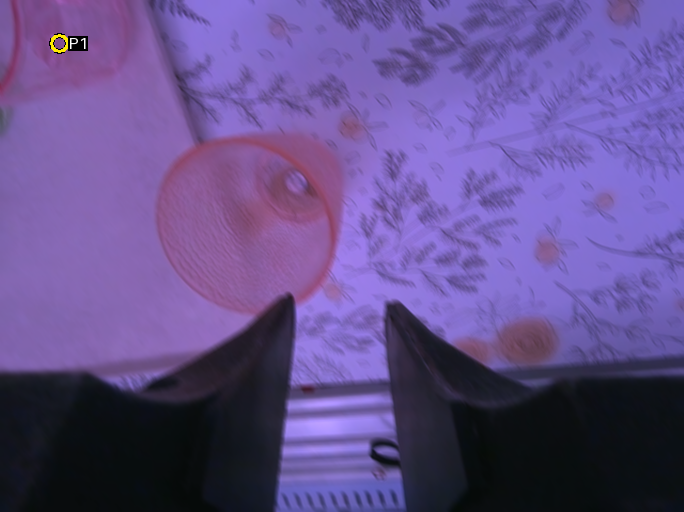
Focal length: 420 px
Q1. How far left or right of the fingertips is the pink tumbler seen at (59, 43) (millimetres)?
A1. 130 left

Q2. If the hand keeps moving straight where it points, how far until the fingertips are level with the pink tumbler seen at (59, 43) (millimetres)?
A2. 116

